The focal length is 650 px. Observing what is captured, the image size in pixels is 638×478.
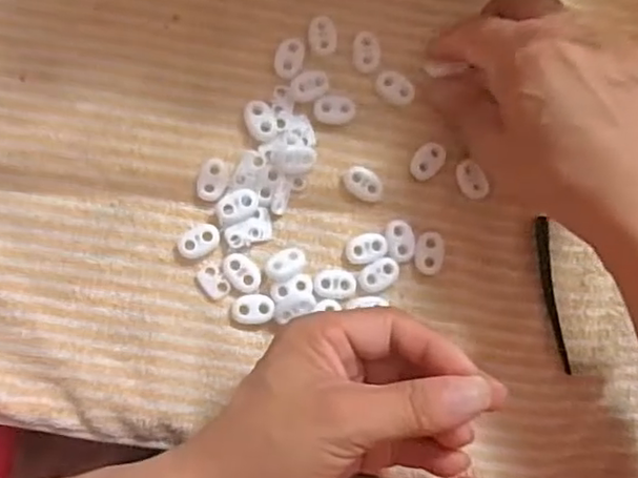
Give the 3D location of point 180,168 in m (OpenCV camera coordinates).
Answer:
(-0.074, -0.037, 0.344)

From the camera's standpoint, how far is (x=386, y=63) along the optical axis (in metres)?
0.368

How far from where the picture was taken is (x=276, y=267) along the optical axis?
34.0 centimetres

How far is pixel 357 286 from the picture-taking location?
350 millimetres

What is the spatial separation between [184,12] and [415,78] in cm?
13.1

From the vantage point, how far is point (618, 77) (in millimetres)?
304

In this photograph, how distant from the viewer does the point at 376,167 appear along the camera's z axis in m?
0.364

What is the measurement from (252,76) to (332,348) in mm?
160

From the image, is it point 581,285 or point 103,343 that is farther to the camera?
point 581,285

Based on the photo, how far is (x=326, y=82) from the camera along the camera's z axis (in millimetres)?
361

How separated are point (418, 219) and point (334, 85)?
0.086m

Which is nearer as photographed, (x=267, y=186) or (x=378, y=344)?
(x=378, y=344)

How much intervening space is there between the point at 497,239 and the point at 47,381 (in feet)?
0.819

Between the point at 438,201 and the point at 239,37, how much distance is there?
14.1 centimetres

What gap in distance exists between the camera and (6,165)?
0.329 m

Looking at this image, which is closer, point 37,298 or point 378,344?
point 378,344

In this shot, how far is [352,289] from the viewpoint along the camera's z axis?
0.349m

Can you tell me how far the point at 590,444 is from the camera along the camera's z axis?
1.205ft

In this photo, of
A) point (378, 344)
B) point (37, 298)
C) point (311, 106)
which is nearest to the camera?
point (378, 344)

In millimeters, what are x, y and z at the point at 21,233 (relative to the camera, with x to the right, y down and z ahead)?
(-154, -3, 325)

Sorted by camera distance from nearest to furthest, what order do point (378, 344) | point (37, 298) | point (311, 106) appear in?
point (378, 344), point (37, 298), point (311, 106)

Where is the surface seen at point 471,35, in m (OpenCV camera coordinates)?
(0.072, -0.098, 0.330)

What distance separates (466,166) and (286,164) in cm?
10.1
